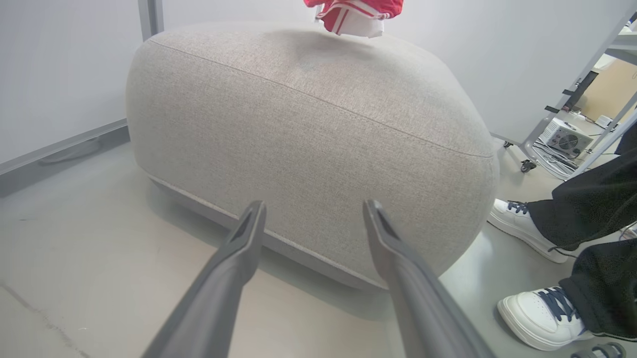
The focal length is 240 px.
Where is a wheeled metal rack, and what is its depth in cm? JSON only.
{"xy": [535, 135], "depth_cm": 121.5}
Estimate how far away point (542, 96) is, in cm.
111.5
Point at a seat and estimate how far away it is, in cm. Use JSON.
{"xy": [308, 115], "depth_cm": 28.1}
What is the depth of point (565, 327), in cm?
44.5
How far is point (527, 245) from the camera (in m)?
0.724
